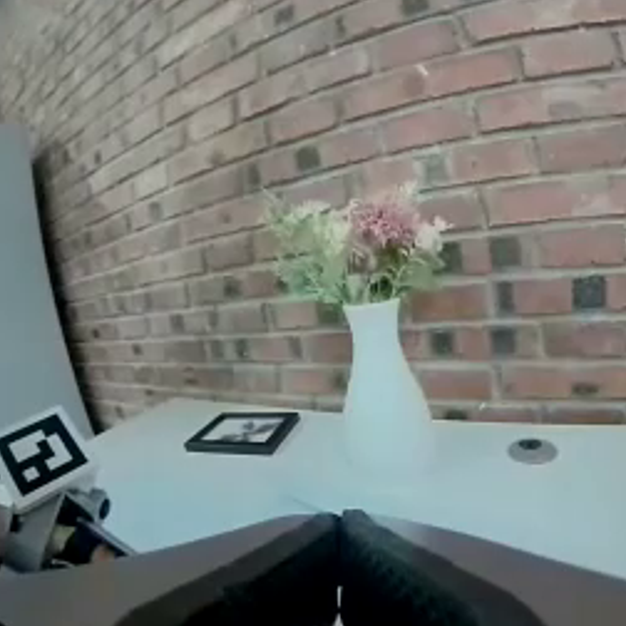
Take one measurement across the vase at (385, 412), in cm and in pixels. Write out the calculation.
Physical size ≈ 18.9 cm
Edge pixels: (370, 303), (394, 475)
Apparent size = √((394 − 370)² + (475 − 303)²) = 174 px
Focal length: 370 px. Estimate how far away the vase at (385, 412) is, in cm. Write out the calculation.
Distance from the camera = focal length × physical size ÷ apparent size = 370 × 18.9 ÷ 174 = 40.2 cm
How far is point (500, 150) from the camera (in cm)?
43.2
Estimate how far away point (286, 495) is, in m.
0.423
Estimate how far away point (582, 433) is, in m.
0.434
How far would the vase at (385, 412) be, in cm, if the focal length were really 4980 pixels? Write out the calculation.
Distance from the camera = focal length × physical size ÷ apparent size = 4980 × 18.9 ÷ 174 = 540.9 cm
